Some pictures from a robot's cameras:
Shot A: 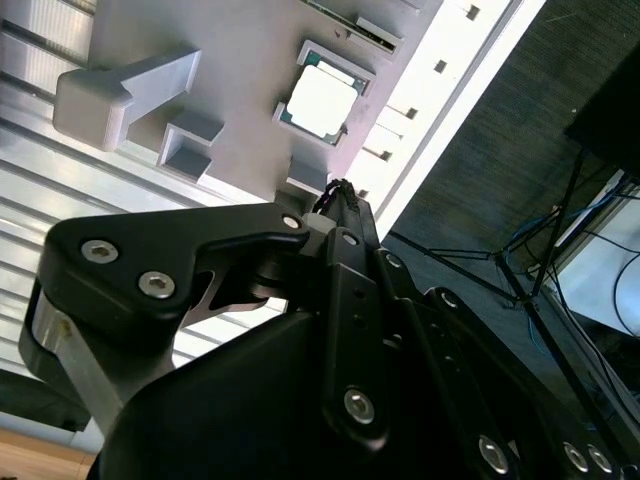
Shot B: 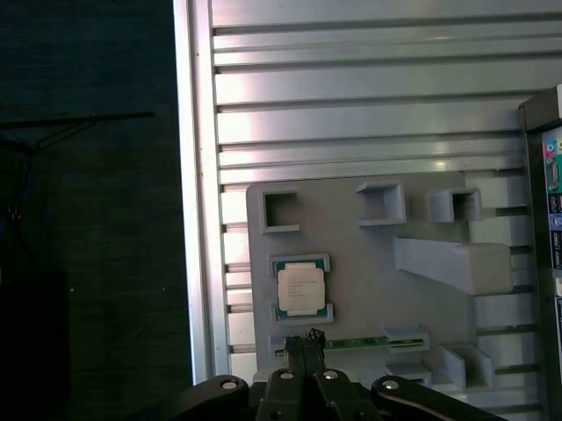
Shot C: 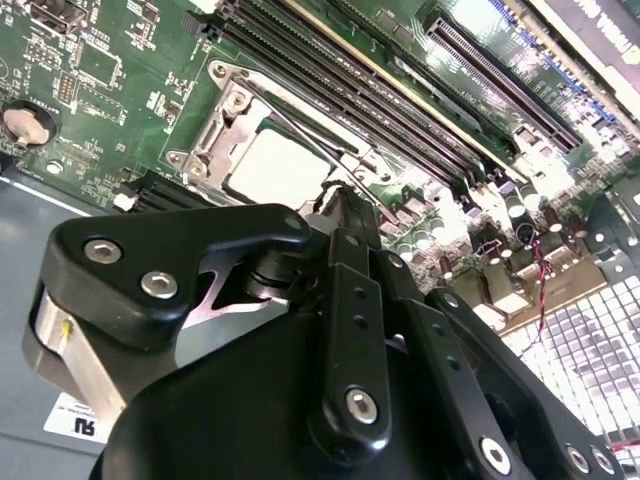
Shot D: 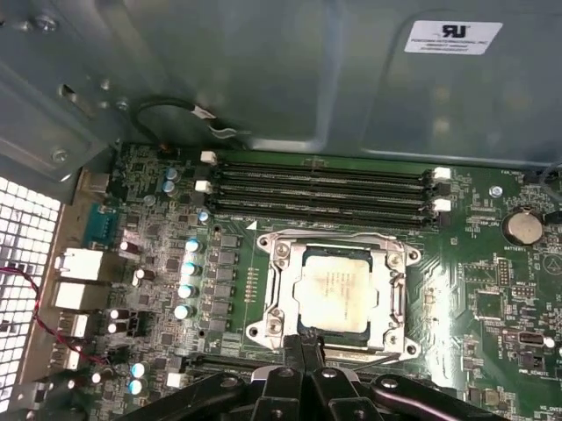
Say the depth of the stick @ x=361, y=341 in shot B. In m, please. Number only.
0.328
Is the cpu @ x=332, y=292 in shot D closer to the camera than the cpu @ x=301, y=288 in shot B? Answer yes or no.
Yes
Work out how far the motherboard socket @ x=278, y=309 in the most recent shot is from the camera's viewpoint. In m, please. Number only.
0.213
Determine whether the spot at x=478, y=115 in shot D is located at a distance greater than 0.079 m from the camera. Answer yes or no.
Yes
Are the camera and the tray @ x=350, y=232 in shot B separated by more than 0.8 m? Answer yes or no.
No
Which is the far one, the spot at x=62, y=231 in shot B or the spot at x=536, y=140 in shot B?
spot at x=62, y=231 in shot B
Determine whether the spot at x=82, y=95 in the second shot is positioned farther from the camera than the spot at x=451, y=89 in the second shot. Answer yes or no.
Yes
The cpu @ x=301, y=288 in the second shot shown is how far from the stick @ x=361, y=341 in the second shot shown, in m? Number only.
0.077
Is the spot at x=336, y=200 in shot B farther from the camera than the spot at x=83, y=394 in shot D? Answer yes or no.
Yes
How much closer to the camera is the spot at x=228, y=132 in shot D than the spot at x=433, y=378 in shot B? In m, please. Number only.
0.101
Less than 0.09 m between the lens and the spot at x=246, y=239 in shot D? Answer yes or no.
No
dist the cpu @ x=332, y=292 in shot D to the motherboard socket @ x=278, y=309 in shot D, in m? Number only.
0.034
